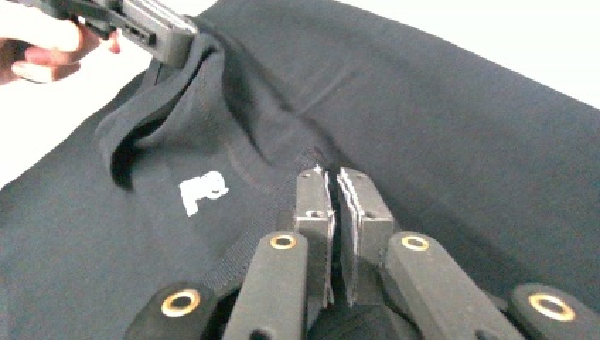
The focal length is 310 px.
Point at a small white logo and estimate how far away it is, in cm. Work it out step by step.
Location: (203, 187)
Edge pixels: (183, 200), (224, 180)
Size in the image = sqrt((224 - 183)^2 + (200 - 180)^2) = 46 px
Real size ≈ 2.7 cm
Depth = focal length * real size / size in the image = 310 * 2.7 / 46 = 18.2 cm
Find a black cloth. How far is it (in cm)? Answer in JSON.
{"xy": [313, 84], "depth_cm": 19.9}
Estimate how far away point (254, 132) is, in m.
0.18
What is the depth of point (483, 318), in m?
0.05
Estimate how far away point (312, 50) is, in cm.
21.7
